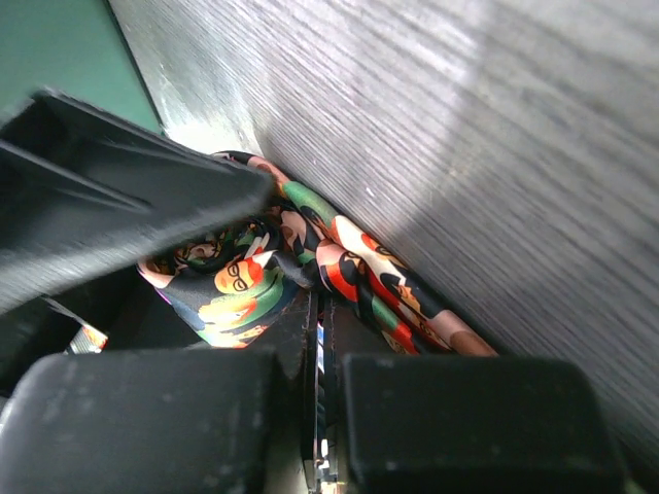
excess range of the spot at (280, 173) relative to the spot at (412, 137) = 6.8 cm
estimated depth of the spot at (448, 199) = 6.4 cm
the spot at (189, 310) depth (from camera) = 13.4 cm
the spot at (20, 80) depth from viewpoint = 19.4 cm
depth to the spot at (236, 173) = 12.3 cm
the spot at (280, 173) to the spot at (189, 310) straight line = 5.4 cm
